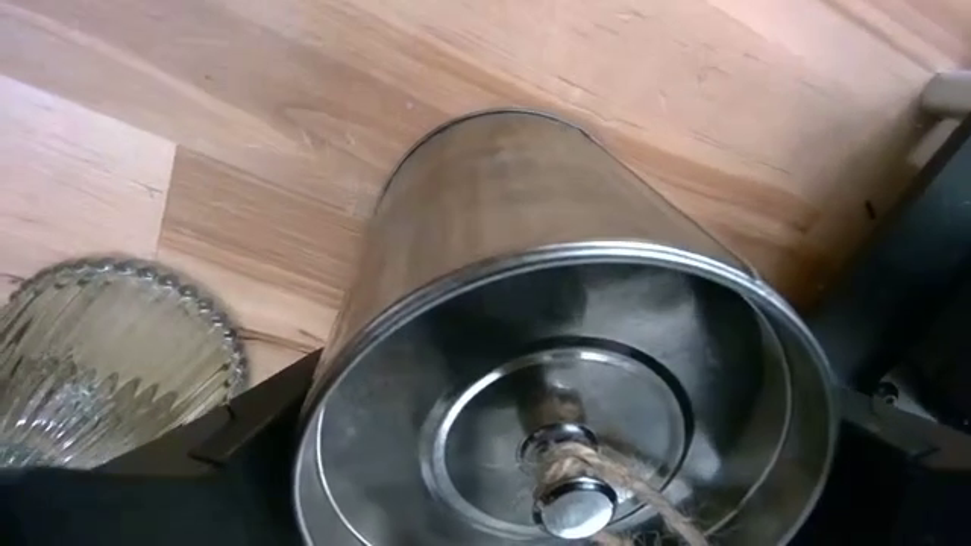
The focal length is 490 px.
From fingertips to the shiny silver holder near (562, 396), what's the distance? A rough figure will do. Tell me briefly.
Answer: Approximately 25 millimetres.
